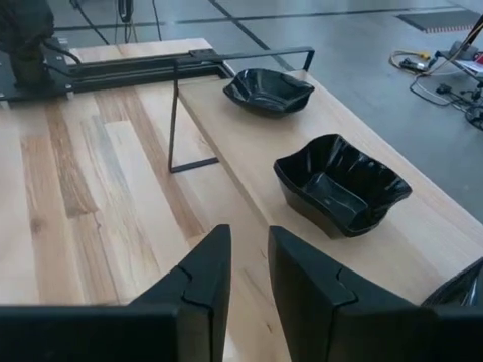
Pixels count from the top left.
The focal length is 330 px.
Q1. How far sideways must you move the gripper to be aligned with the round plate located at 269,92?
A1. 0.048m right.

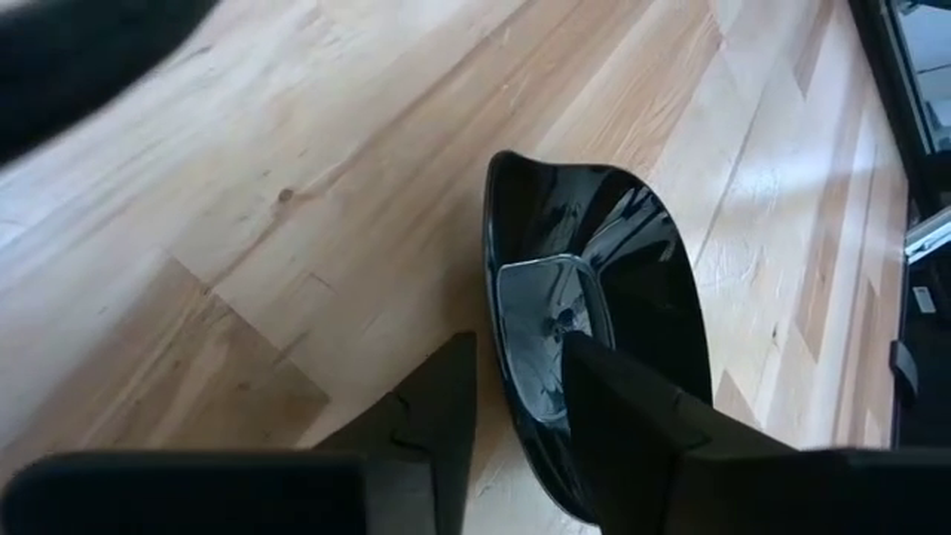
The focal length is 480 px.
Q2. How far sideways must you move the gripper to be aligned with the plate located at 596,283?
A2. 0.023m right.

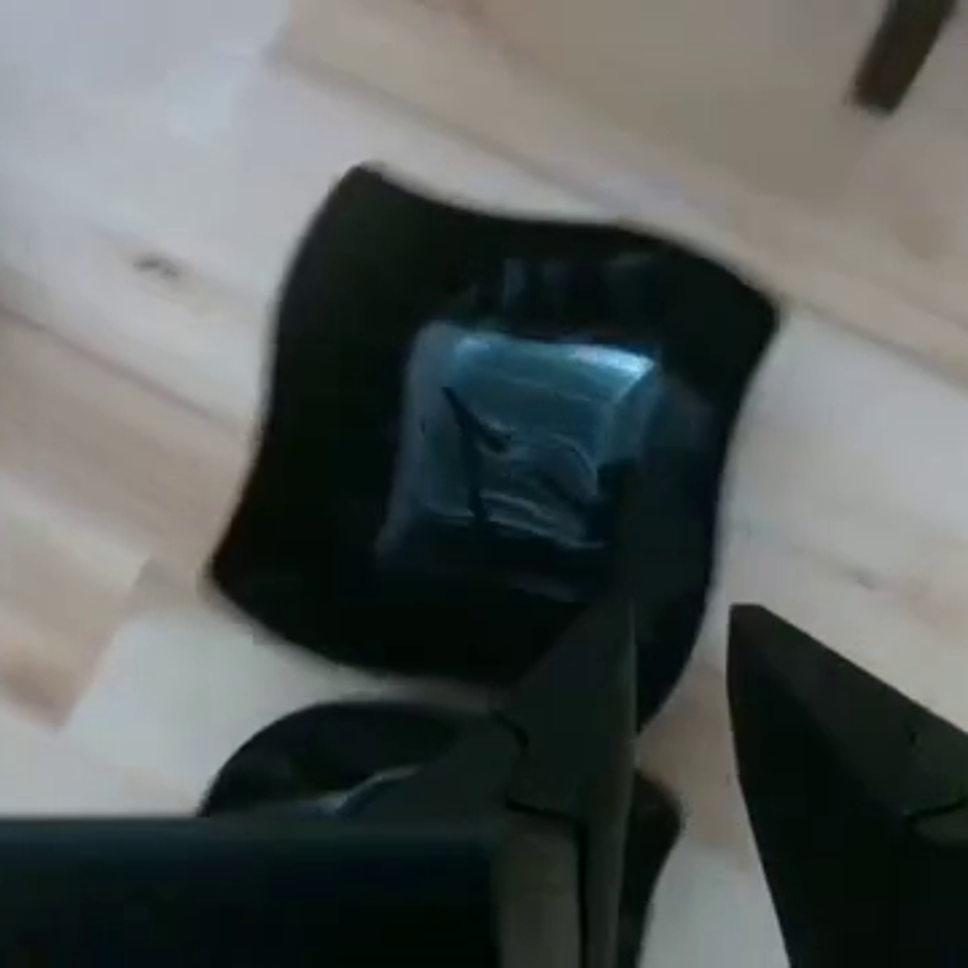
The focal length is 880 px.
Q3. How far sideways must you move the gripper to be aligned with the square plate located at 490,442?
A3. 0.032m left.

